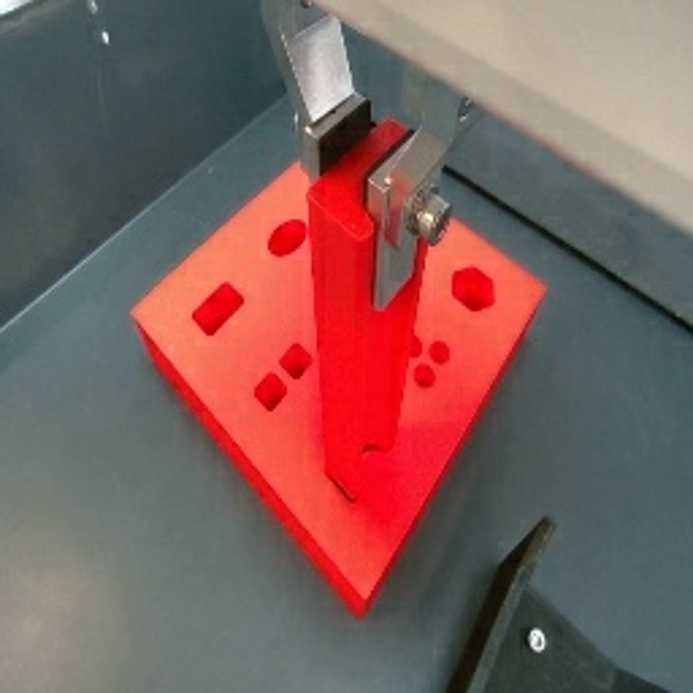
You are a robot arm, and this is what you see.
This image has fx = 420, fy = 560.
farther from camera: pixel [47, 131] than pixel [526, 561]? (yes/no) yes
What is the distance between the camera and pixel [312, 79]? The camera sees pixel [312, 79] at a depth of 4.7 in.
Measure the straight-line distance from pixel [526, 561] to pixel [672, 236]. The estimated distance from pixel [672, 236] to pixel [526, 561] is 11.0 in.
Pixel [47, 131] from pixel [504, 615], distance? A straight line from pixel [47, 131] to pixel [504, 615] would be 17.0 in long.
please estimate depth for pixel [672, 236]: Pixel [672, 236] lies at roughly 14.2 in from the camera.
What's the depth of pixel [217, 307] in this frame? From the viewpoint of this photo, pixel [217, 307] is 13.0 in away.
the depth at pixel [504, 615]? From the viewpoint of this photo, pixel [504, 615] is 8.6 in away.
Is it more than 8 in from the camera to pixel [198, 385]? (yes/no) yes
